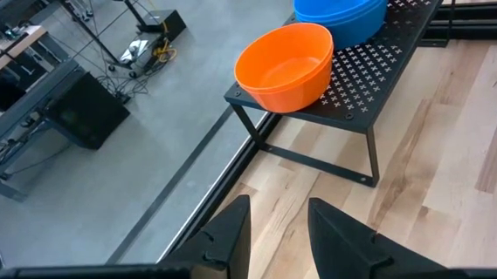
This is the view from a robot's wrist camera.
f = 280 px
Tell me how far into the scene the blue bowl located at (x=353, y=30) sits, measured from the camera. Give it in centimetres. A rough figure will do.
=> Estimated at 34 cm.
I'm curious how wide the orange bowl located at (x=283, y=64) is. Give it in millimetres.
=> Roughly 115 mm.
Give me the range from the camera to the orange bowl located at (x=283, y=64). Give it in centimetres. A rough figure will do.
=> Looks like 38 cm.
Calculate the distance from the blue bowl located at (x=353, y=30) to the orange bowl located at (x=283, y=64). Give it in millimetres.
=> roughly 95 mm
